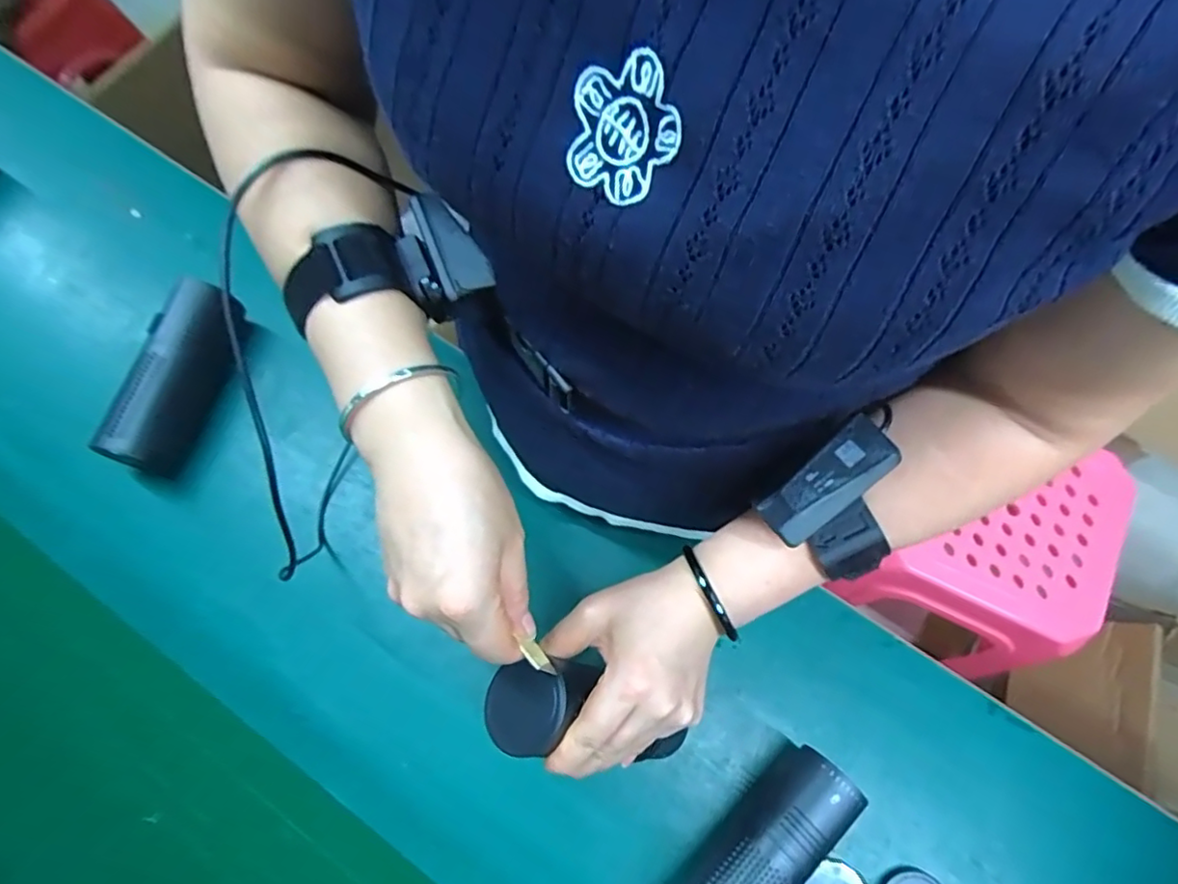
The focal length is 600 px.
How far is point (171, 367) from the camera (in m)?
0.492
